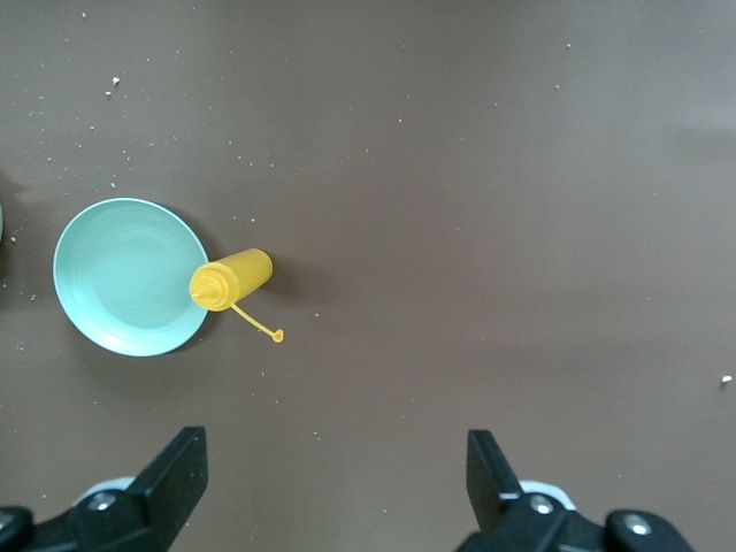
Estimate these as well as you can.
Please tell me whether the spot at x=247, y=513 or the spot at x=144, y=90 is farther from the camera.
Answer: spot at x=247, y=513
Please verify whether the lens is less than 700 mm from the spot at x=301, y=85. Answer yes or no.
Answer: Yes.
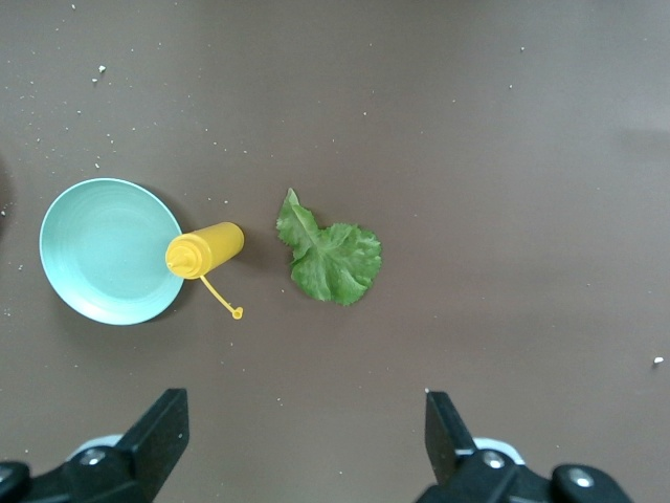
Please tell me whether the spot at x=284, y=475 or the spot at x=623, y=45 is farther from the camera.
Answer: spot at x=284, y=475
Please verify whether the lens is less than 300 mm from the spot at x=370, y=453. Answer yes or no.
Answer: No.
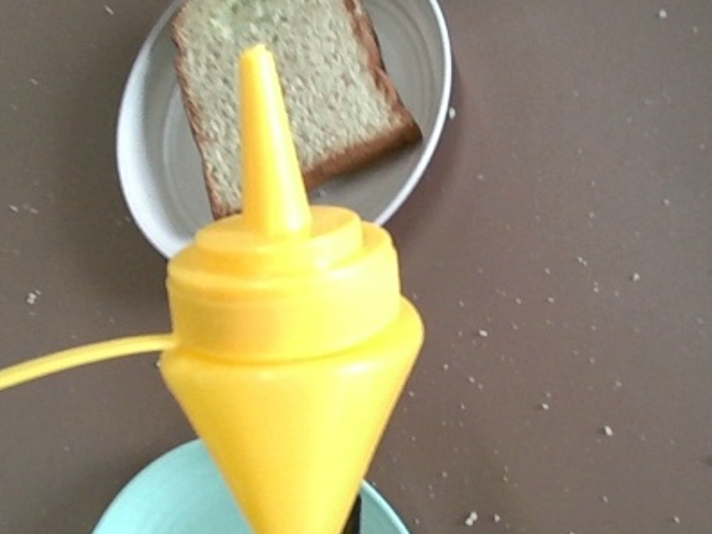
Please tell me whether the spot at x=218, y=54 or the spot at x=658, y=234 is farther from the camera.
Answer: spot at x=218, y=54
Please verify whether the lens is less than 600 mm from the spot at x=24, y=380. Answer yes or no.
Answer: Yes.
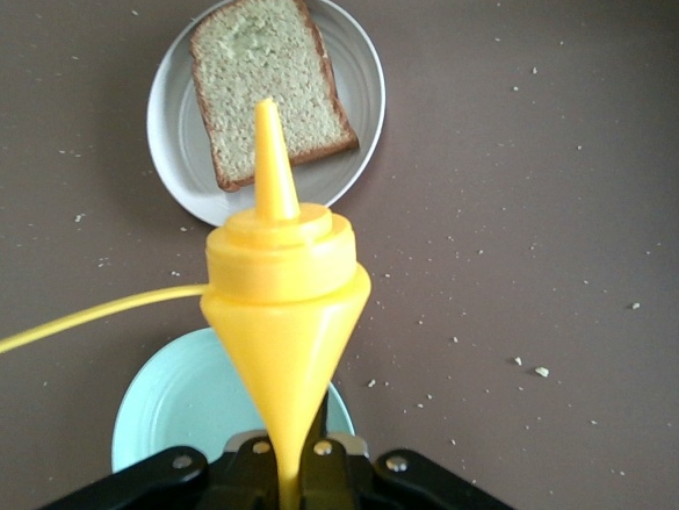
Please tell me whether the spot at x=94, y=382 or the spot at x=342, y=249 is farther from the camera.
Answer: spot at x=94, y=382
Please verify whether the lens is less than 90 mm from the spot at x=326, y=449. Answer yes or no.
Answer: No.
